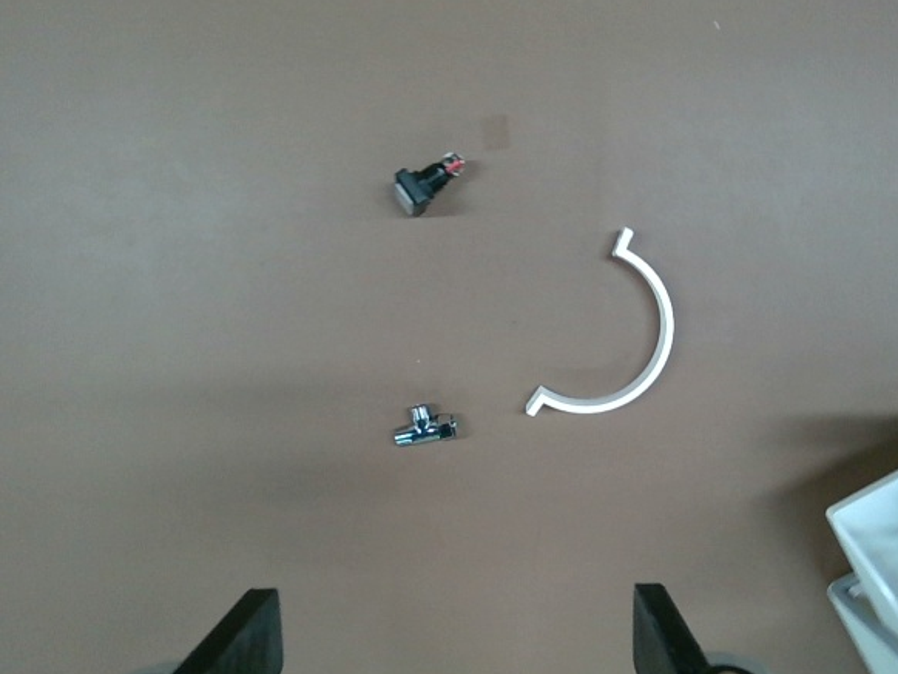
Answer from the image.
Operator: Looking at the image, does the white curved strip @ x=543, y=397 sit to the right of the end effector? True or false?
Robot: true
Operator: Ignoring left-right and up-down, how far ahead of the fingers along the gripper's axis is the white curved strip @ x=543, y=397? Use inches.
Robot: 16.1 inches
